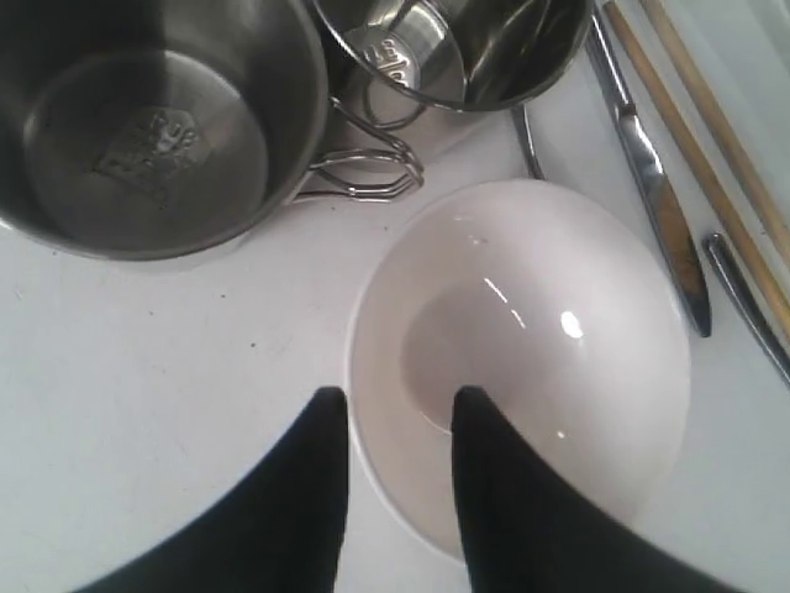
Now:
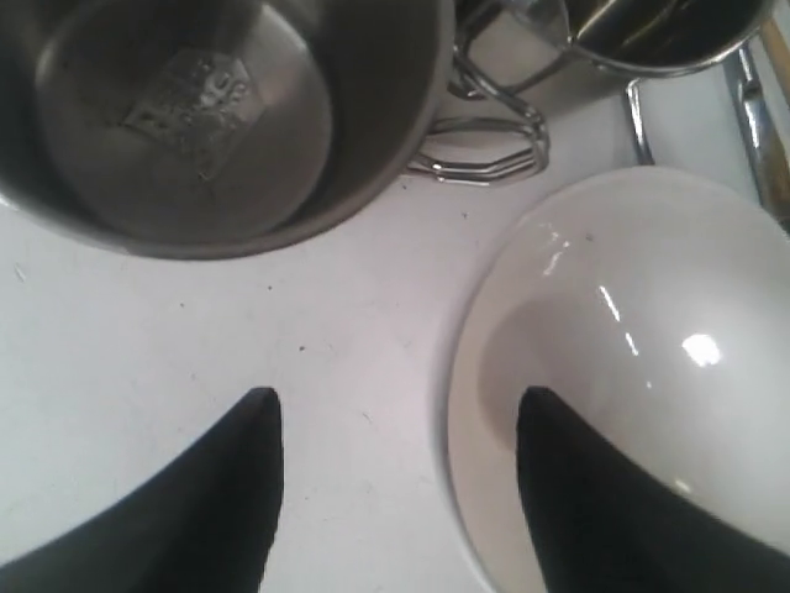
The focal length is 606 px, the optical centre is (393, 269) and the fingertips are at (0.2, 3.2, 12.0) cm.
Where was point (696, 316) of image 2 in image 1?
[567, 297]
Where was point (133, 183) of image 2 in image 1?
[106, 216]
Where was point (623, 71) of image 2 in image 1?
[467, 110]
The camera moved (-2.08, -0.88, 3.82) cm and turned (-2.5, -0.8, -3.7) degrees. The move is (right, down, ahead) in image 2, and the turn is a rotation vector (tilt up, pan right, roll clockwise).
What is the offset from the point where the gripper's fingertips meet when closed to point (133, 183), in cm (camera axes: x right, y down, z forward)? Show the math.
In image 1: (106, 216)
Lens distortion: small
Without the rotation = (106, 216) rotated by (2.5, 0.8, 3.7) degrees = (120, 172)
Parallax in x = 120 - 133 = -13 px
Pixels from centre = 120 - 393 = -273 px
Depth = (focal length * move right - pixels from centre * move ahead) / parallax = (606 * (-2.08) - (-273) * 3.82) / (-13) = (-1260.48 - (-1042.86)) / (-13) = -217.62 / (-13) = 16.7 cm
Right of the camera = (x - centre x) * depth / focal length = (133 - 393) * 16.7 / 606 = -7.2 cm
Down from the camera = (y - centre y) * depth / focal length = (183 - 269) * 16.7 / 606 = -2.4 cm
Offset = (right, down, depth) - fingertips = (-7.2, -2.4, 16.7) - (0.2, 3.2, 12.0) = (-7.4, -5.6, 4.7) cm
Between the fingers? no
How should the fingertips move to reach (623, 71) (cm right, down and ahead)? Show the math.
In image 1: (467, 110)
Lens distortion: small
Without the rotation = (467, 110) rotated by (2.5, 0.8, 3.7) degrees = (488, 87)
Parallax in x = 488 - 623 = -135 px
Pixels from centre = 488 - 393 = 95 px
Depth = (focal length * move right - pixels from centre * move ahead) / parallax = (606 * (-2.08) - 95 * 3.82) / (-135) = (-1260.48 - 362.9) / (-135) = -1623.38 / (-135) = 12.0 cm
Right of the camera = (x - centre x) * depth / focal length = (623 - 393) * 12.0 / 606 = 4.6 cm
Down from the camera = (y - centre y) * depth / focal length = (71 - 269) * 12.0 / 606 = -3.9 cm
Offset = (right, down, depth) - fingertips = (4.6, -3.9, 12.0) - (0.2, 3.2, 12.0) = (4.4, -7.1, 0.0) cm
Between the fingers? no
